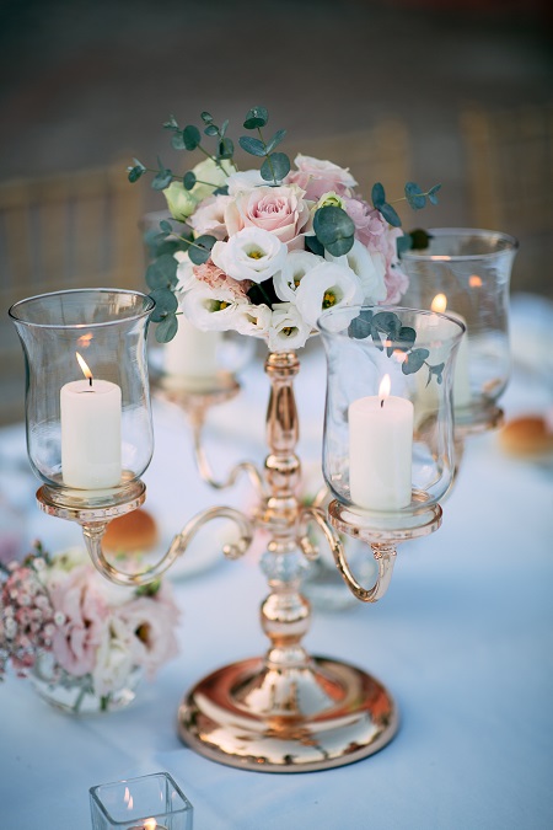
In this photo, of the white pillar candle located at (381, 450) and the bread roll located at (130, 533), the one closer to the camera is the white pillar candle.
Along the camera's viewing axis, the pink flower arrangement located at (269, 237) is 1.33 m out.
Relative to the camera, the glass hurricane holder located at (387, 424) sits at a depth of 1.31 m.
